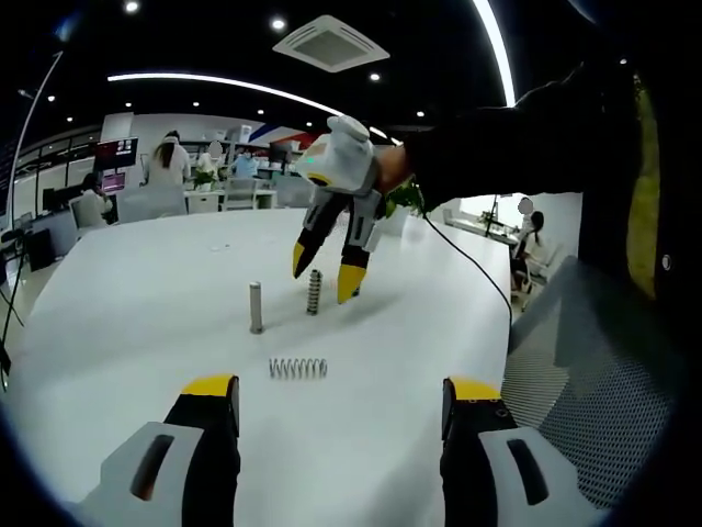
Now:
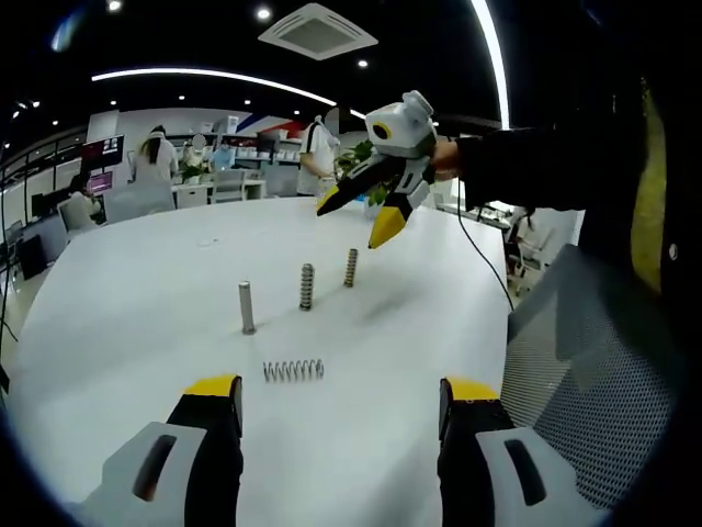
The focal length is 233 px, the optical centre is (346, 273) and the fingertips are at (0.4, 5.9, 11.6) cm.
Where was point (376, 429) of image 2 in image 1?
[376, 428]
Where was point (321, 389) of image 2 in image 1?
[325, 388]
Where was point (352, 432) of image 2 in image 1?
[352, 428]
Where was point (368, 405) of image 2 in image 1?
[368, 404]
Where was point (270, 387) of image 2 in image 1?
[274, 383]
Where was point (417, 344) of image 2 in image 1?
[418, 348]
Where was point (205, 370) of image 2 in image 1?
[209, 366]
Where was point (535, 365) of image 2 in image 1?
[535, 372]
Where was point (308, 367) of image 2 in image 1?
[312, 365]
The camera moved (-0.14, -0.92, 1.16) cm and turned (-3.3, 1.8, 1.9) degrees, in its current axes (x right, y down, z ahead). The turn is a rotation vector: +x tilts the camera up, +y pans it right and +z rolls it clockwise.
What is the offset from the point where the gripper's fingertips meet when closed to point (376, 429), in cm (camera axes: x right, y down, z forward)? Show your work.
Match in image 1: (376, 428)
Lens distortion: too large to triangulate
Estimated depth ~ 14.4 cm
Right of the camera ~ 2.3 cm
Down from the camera ~ 11.7 cm
From the fingertips = (right, down, depth) - fingertips = (2.3, 11.7, 14.4) - (0.4, 5.9, 11.6) = (1.9, 5.8, 2.8) cm
If I closed now, would that point be between the fingertips? no
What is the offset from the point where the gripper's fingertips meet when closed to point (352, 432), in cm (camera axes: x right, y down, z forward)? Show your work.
Match in image 1: (352, 428)
Lens distortion: too large to triangulate
Estimated depth ~ 14.1 cm
Right of the camera ~ 0.5 cm
Down from the camera ~ 11.6 cm
From the fingertips = (right, down, depth) - fingertips = (0.5, 11.6, 14.1) - (0.4, 5.9, 11.6) = (0.1, 5.7, 2.5) cm
If I closed now, would that point be between the fingertips? no
